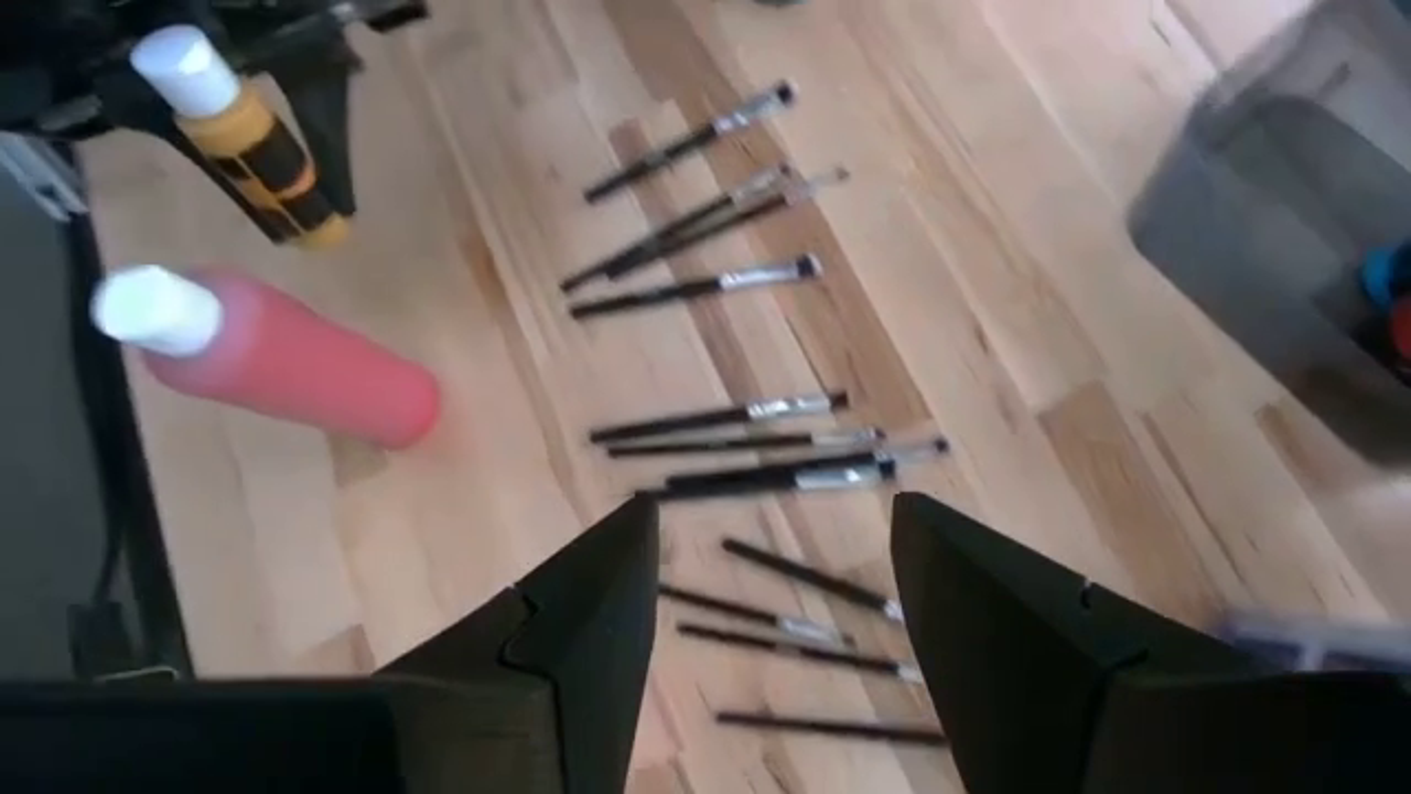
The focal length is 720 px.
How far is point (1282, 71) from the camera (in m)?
0.336
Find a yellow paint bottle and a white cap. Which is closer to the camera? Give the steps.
Yellow paint bottle: pixel (228, 120), depth: about 28.8 cm
White cap: pixel (155, 309), depth: about 23.9 cm
Depths: 23.9 < 28.8
Closer: white cap
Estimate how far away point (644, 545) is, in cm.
8.9
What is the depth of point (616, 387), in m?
0.381
